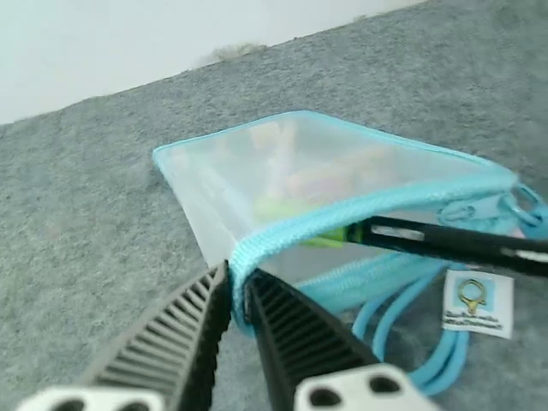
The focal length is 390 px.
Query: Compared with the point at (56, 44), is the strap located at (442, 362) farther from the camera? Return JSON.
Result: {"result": false}
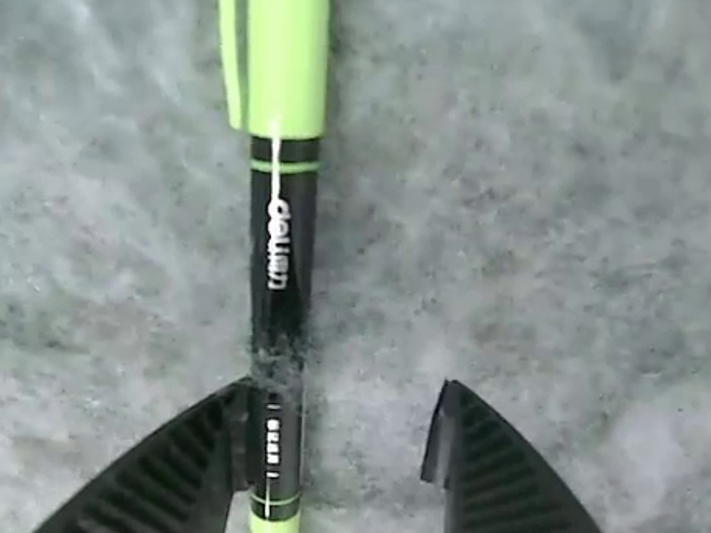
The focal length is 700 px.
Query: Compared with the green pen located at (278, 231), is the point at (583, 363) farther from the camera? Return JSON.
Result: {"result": true}
